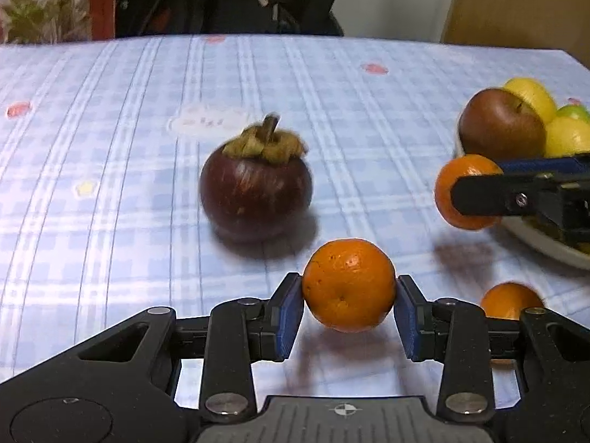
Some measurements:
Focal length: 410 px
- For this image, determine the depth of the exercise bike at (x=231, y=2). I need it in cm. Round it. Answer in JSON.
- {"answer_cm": 102}
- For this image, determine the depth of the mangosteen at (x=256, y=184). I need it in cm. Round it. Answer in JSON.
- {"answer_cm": 19}
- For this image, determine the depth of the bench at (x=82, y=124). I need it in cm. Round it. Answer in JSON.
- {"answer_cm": 27}
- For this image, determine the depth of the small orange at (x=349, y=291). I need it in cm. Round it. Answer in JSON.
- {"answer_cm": 13}
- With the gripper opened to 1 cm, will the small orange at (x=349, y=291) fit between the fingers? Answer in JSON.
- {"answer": false}
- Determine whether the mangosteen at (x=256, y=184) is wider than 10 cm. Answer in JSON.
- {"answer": false}
